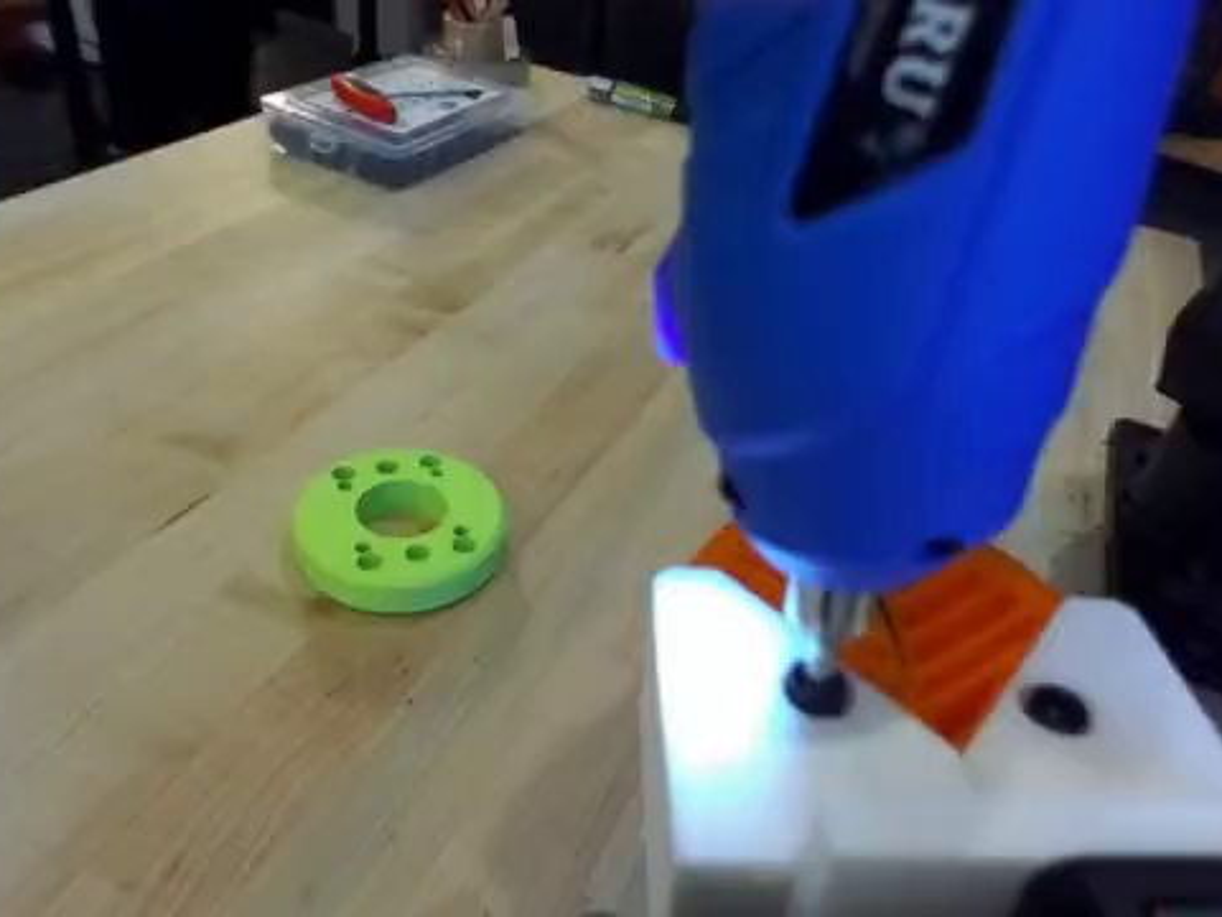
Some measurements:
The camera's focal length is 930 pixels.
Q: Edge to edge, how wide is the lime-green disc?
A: 0.085 m
